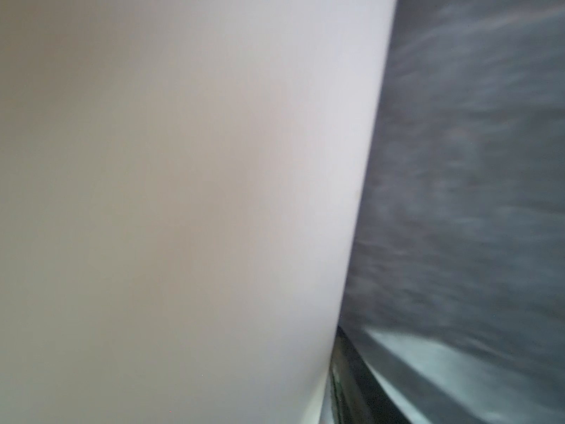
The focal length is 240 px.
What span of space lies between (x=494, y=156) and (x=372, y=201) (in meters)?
0.029

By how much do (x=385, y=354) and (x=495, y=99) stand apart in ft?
0.253

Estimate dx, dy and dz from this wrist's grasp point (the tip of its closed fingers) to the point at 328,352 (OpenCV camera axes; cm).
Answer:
(2.1, 0.1, -0.4)

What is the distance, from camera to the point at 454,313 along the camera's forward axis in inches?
2.56

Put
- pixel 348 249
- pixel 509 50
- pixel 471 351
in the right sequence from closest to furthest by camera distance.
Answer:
pixel 509 50
pixel 471 351
pixel 348 249

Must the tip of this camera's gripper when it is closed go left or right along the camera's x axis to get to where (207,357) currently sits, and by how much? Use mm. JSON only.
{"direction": "left", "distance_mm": 18}

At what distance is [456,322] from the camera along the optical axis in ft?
0.214

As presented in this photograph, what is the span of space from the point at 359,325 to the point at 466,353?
0.032 meters

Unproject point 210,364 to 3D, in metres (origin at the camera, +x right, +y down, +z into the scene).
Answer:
(-0.021, 0.042, 0.070)

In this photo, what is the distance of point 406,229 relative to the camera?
0.067m

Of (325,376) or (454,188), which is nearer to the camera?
(454,188)

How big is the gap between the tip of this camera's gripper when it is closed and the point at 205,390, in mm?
34

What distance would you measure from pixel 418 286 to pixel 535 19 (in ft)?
0.190

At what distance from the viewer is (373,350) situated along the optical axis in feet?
0.293

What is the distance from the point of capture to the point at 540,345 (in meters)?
0.054

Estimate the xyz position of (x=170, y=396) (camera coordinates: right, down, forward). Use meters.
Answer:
(-0.030, 0.046, 0.064)

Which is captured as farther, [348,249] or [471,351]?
[348,249]

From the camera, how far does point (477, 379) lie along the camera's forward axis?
2.58 inches

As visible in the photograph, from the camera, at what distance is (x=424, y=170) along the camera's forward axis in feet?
0.196

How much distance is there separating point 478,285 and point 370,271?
2.8cm

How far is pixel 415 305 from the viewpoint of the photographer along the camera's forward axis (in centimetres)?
7.2

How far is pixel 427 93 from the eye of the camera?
0.055 m

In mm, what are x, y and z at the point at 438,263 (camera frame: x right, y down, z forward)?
(40, 12, 64)

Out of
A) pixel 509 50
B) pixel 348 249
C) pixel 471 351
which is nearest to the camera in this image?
pixel 509 50

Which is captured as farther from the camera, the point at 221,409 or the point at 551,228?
the point at 221,409
